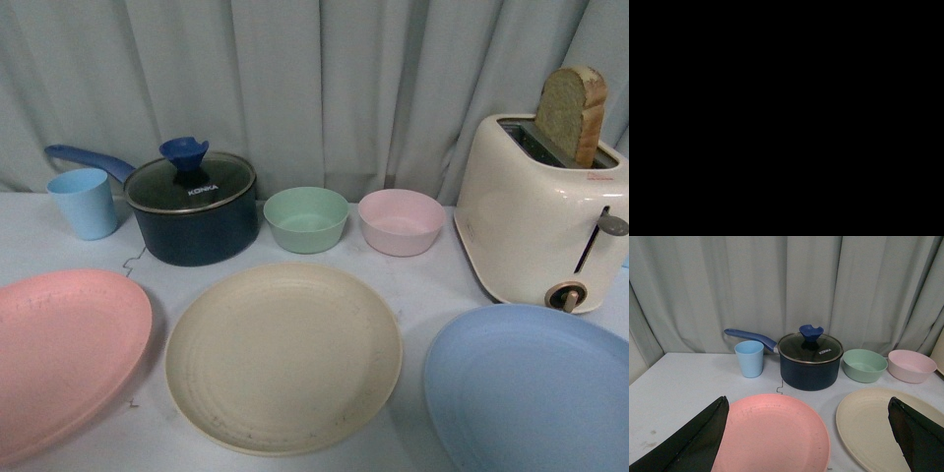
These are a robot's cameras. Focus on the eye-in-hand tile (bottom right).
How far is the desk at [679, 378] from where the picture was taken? 21.4 in
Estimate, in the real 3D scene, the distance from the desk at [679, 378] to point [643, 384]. 3.5 in
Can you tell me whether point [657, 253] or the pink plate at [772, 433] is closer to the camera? The pink plate at [772, 433]
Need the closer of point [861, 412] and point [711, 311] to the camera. Point [861, 412]
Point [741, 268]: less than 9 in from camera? Nope
